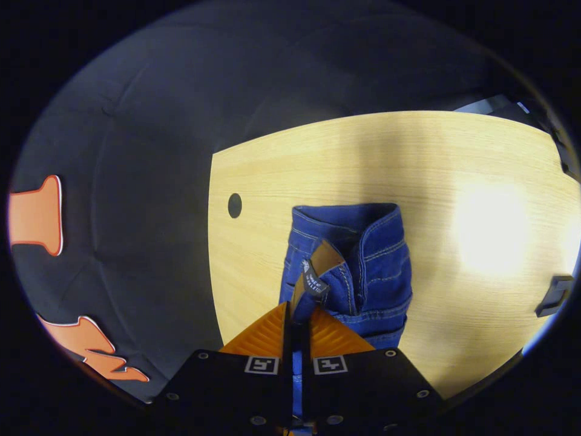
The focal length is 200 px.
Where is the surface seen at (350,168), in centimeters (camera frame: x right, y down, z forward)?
(7.4, -7.0, 22.5)

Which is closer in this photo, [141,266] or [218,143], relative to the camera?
[141,266]

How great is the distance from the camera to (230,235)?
41.0 centimetres

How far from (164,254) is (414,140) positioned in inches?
19.99

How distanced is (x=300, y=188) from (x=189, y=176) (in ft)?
0.976

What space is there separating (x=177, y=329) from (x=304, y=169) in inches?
21.45

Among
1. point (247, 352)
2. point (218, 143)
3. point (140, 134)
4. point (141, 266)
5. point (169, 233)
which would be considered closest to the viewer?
point (247, 352)

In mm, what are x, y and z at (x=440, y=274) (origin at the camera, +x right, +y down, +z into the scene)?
(160, 67, 153)

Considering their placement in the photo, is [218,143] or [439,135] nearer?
[439,135]

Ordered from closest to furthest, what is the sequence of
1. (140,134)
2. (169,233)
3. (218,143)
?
(140,134) < (169,233) < (218,143)

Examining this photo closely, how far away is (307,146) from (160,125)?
1.102ft

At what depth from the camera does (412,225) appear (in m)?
0.178

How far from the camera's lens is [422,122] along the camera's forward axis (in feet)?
0.513

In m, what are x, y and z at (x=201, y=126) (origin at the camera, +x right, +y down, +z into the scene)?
(-0.223, -0.263, 0.400)

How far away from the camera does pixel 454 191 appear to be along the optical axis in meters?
0.144

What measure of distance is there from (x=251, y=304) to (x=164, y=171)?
1.259 feet

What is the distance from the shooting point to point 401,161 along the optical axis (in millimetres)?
181

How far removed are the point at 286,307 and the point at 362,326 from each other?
9.1 centimetres

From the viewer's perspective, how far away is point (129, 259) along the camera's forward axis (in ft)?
0.952

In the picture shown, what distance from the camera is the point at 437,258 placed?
0.157m

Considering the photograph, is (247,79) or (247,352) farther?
(247,79)

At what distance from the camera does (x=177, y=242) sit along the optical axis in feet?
1.308

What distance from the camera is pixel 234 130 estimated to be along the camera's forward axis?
45.8cm
